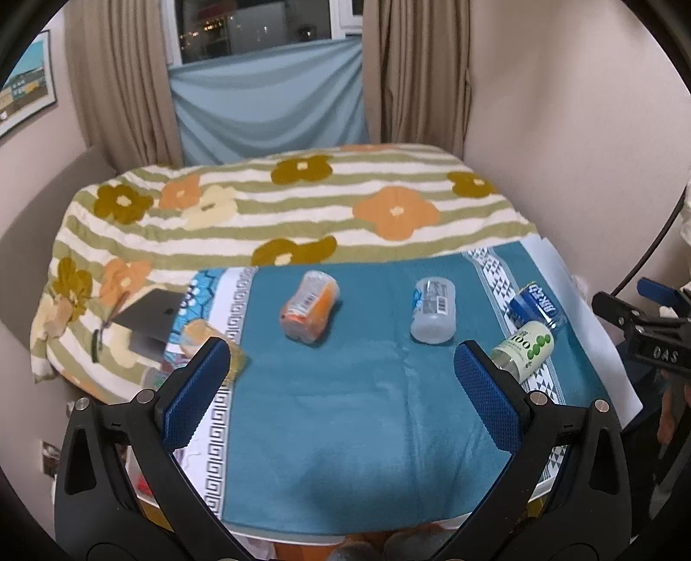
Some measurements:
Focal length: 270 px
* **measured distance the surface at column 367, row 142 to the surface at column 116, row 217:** 140.8 cm
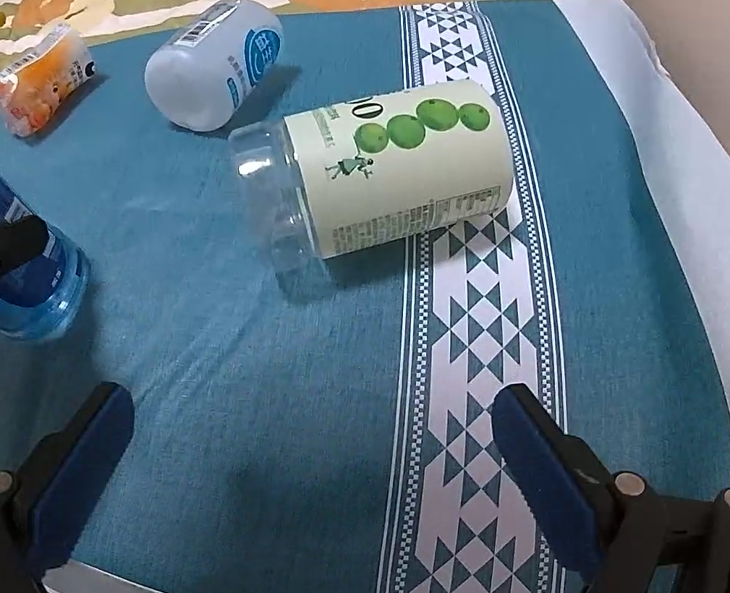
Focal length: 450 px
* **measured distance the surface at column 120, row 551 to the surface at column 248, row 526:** 5.9 cm
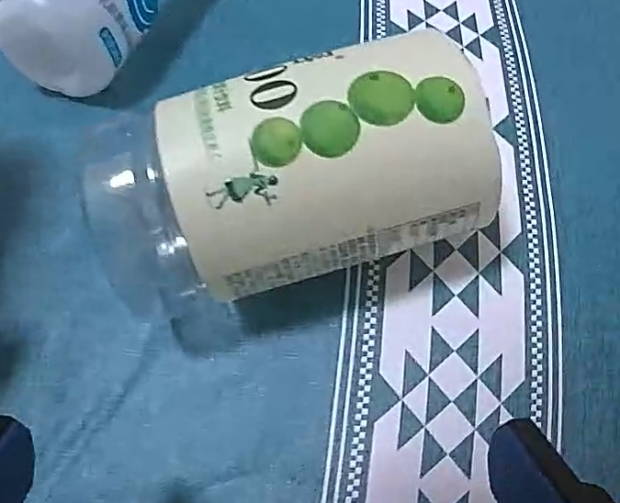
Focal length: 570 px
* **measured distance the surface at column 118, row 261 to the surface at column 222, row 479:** 7.2 cm
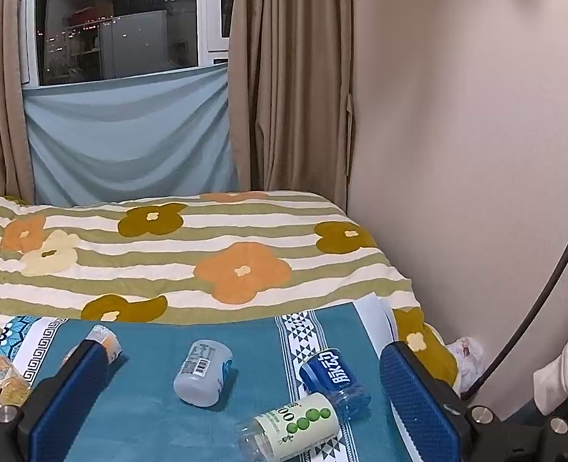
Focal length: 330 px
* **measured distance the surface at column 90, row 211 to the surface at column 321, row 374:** 119.4 cm
